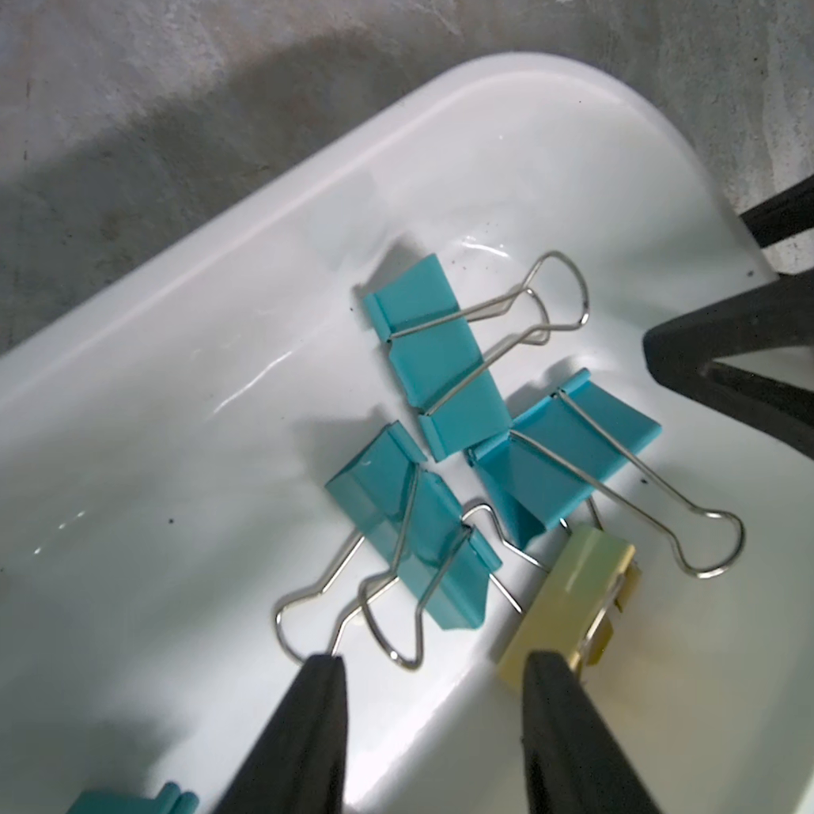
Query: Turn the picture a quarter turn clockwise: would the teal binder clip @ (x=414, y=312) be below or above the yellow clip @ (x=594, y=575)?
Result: Above
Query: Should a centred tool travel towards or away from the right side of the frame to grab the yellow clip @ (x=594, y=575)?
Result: Towards
